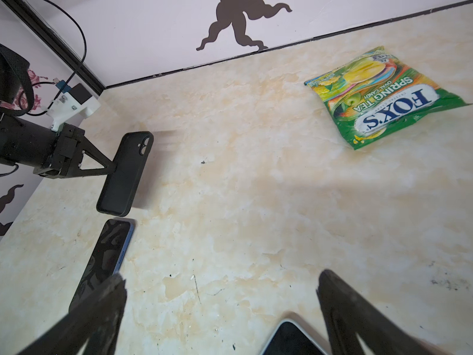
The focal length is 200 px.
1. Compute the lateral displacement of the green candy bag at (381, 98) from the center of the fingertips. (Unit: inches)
right by 9 in
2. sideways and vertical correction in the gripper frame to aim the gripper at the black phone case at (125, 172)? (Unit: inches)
left by 7 in, down by 3 in
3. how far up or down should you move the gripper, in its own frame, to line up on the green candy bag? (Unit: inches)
up by 2 in
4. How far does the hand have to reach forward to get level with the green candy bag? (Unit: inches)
approximately 9 in
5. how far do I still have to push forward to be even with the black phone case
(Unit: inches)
approximately 10 in
